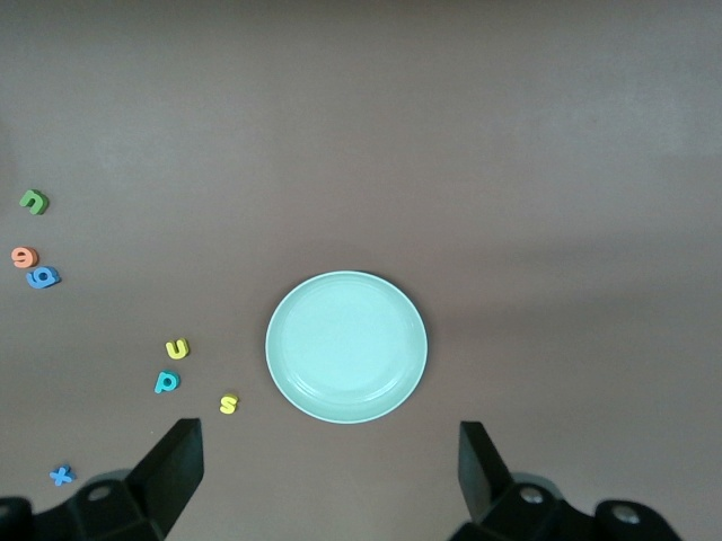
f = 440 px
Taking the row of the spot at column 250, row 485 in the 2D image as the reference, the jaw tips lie above it.
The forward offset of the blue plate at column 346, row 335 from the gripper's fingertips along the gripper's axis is 15.1 inches.
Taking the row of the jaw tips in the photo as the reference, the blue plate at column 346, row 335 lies above it.
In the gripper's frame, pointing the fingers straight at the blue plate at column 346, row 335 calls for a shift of 0.3 inches left and 2.5 inches down.
